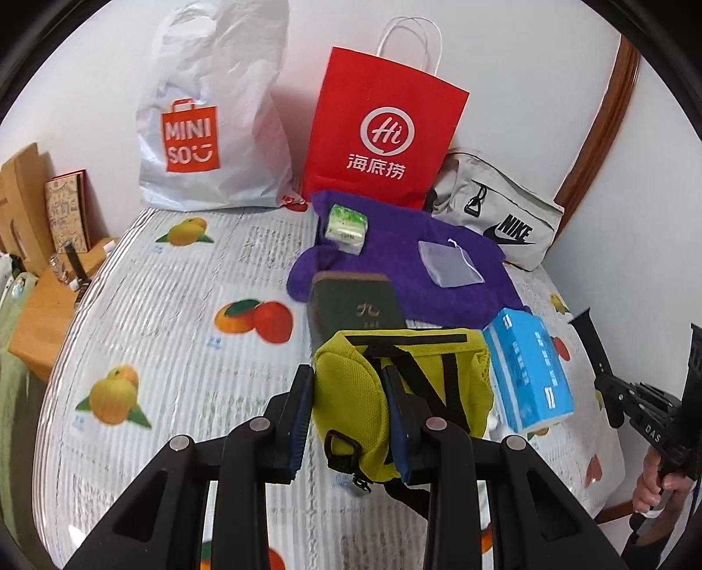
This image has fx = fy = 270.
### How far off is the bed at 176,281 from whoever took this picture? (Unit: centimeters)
~27.1 cm

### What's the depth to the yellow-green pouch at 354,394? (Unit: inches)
~3.9 in

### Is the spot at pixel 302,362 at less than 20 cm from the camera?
no

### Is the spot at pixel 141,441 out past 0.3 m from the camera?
no

